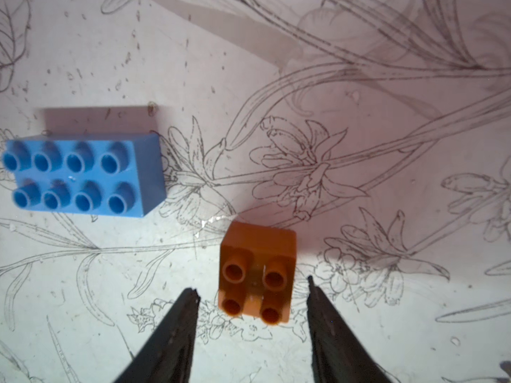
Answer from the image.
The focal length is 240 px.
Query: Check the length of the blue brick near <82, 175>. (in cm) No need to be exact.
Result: Approx. 7 cm
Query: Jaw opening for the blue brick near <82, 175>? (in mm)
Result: Approx. 30 mm
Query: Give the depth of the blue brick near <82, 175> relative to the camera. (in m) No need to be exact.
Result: Approx. 0.10 m
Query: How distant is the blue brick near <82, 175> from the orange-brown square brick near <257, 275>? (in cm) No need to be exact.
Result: Approx. 8 cm
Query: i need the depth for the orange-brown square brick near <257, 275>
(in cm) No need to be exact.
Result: Approx. 10 cm
